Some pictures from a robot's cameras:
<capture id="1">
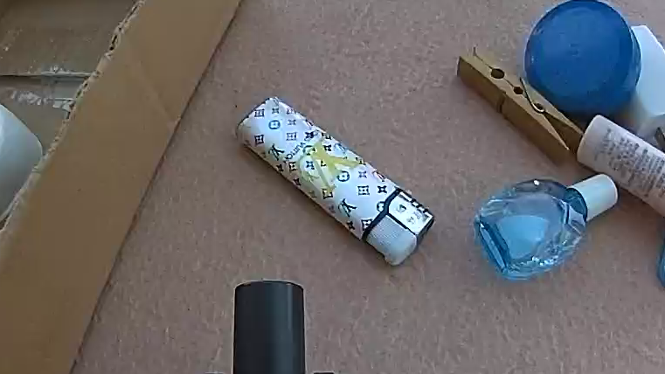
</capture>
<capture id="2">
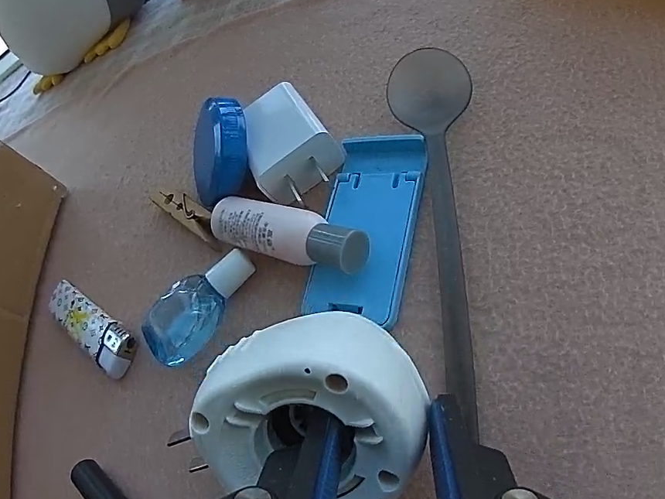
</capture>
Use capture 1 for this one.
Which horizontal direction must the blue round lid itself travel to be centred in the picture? Left.
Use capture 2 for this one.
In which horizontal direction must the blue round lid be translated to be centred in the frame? Right.
